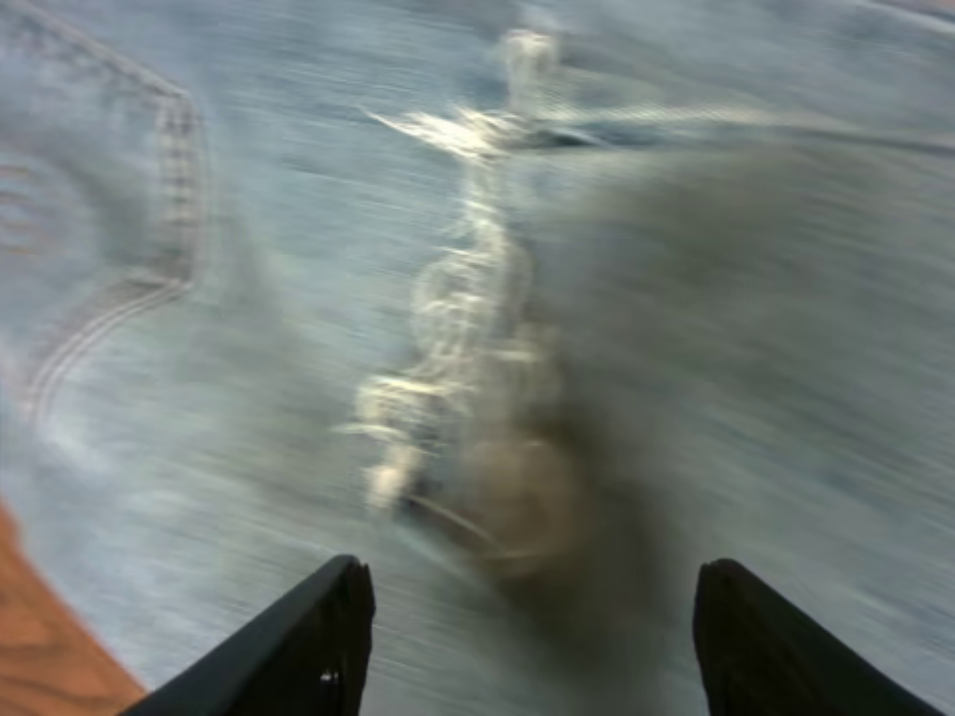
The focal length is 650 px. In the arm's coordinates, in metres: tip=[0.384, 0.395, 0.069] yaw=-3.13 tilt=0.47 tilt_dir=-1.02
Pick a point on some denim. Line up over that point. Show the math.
Denim: at (826, 195)
Going straight down, the gripper lands at: (603, 484)
Error right in the picture ≈ 0.052 m
Error up in the picture ≈ 0.069 m
Picture right, in the arm's axes = (cos(yaw), sin(yaw)) = (cos(-3.13), sin(-3.13)) = (-1.000, -0.012)
Picture up, in the arm's axes = (-sin(yaw), cos(yaw)) = (0.012, -1.000)
Move = error right × picture right + error up × picture up = 0.052 × (-1.000, -0.012) + 0.069 × (0.012, -1.000) = (-0.051, -0.070) m
New position = tip + move = (0.384, 0.395) + (-0.051, -0.070) = (0.333, 0.325) m
Length of the move = √((-0.051)² + (-0.070)²) = 0.087 m
Lined up to begin with (within 0.02 m)? 0.087 ≥ 0.02, so no
